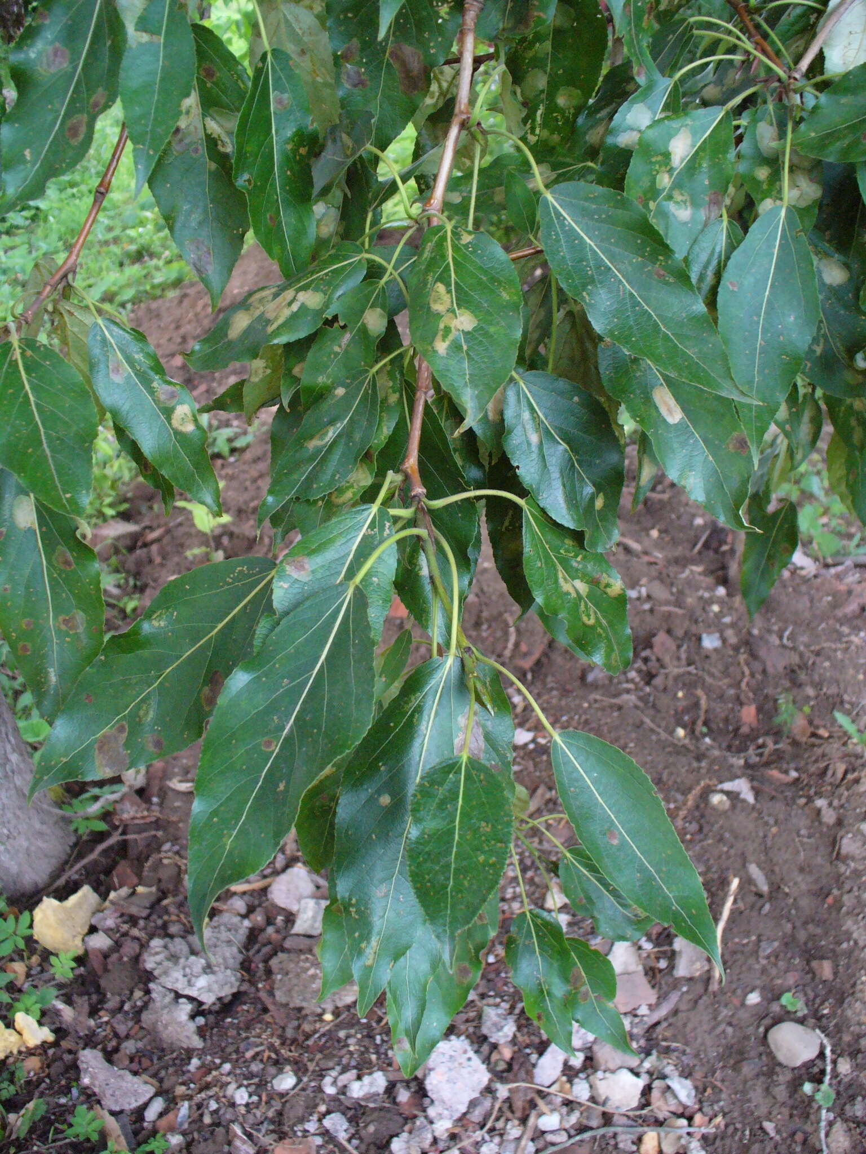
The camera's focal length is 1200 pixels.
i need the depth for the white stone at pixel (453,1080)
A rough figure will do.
Around 70cm
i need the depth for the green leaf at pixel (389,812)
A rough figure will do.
Around 41cm
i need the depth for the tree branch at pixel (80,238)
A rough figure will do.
Around 43cm
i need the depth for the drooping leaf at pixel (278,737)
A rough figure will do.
Around 38cm
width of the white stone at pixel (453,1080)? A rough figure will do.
Around 3cm
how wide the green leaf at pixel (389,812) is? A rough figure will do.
Around 6cm
